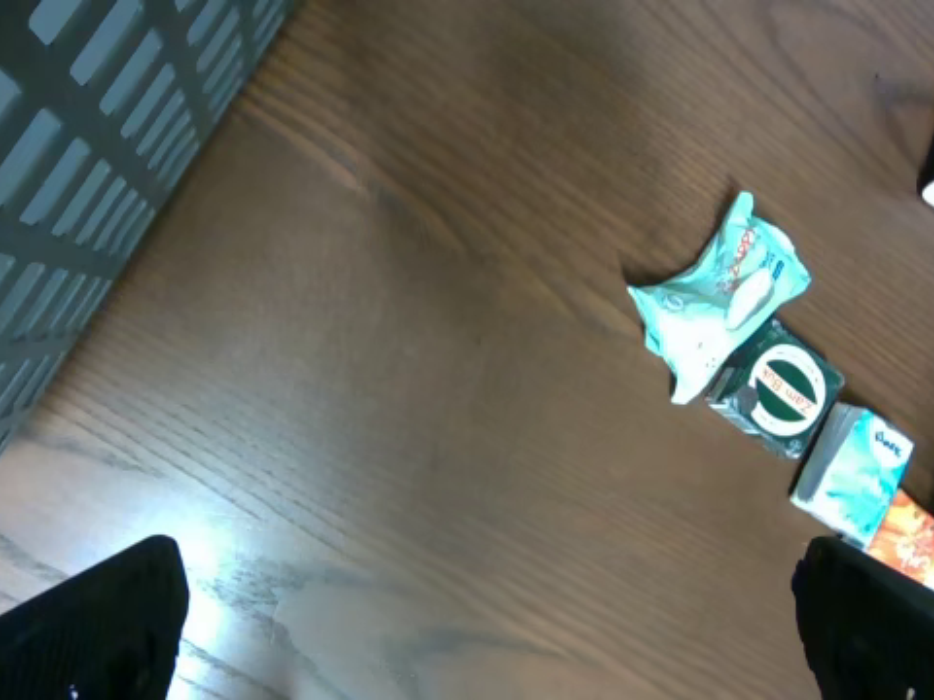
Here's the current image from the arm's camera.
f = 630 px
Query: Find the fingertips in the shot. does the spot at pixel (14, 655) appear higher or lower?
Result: The spot at pixel (14, 655) is lower in the shot.
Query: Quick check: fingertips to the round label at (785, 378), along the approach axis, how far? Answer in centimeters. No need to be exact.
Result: That'd be 27 cm.
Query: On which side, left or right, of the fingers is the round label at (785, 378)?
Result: For the round label at (785, 378), it's right.
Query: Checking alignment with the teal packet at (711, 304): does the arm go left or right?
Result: Right, as far as I can tell.
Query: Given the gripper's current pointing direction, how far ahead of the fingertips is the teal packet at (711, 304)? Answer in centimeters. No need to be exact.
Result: I'd say 27 cm.
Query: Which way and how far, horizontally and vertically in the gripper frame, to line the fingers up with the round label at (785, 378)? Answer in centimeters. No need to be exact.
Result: Aligning the claw with the round label at (785, 378) in the gripper frame takes 18 cm right and 11 cm down.
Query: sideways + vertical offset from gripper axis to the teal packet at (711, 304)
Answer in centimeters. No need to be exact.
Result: The gripper should go 13 cm right and 6 cm down.
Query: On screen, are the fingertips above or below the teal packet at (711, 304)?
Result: The fingertips appear below the teal packet at (711, 304) in the picture.
